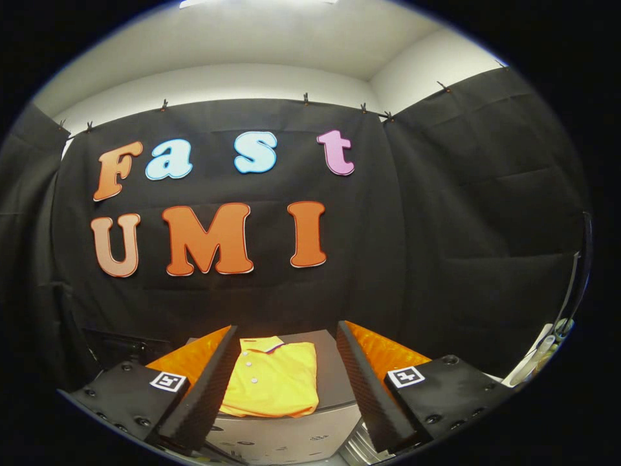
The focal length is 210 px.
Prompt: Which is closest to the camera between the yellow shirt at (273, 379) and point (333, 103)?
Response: the yellow shirt at (273, 379)

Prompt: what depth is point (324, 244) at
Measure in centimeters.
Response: ~95.3 cm

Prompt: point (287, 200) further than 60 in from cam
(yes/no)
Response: no

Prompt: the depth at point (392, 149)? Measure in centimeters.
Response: ~112.6 cm

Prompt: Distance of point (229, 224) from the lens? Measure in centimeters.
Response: ~82.6 cm

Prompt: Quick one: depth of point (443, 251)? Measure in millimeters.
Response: ~866 mm

